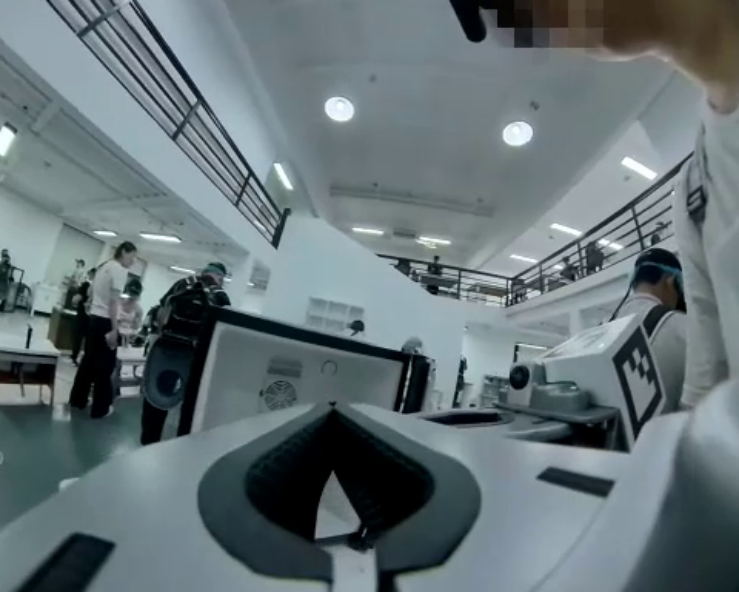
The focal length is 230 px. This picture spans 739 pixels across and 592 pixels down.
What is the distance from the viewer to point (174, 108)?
1.59m

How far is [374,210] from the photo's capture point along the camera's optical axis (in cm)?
702.0

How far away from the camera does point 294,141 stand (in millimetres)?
4119

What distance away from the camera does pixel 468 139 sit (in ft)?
13.70

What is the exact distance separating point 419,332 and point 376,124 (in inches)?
166.73

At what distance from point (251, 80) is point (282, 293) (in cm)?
379.1

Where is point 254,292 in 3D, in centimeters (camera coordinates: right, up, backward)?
(-287.7, 8.6, -542.1)

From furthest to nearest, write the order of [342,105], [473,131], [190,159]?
[473,131] → [342,105] → [190,159]

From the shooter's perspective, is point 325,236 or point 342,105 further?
point 325,236

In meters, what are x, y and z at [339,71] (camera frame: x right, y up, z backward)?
(-0.367, 3.904, -3.083)

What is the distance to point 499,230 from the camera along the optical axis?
671.7 cm

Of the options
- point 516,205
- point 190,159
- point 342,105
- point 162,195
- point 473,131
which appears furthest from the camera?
point 516,205

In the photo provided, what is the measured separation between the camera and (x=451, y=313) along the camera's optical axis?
4.50 m

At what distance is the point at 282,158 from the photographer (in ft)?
14.20

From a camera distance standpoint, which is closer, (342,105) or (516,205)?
(342,105)

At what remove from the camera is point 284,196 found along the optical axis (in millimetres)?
5871

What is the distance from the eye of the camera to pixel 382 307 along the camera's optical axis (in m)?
4.31

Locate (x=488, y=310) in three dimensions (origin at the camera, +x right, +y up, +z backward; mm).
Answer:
(2963, -368, -5635)

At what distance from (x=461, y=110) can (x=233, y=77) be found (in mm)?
3921

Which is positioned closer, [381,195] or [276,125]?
[276,125]

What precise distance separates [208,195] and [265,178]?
1909 mm

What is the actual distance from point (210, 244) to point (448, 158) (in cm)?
539.8

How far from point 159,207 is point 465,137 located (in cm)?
570.7
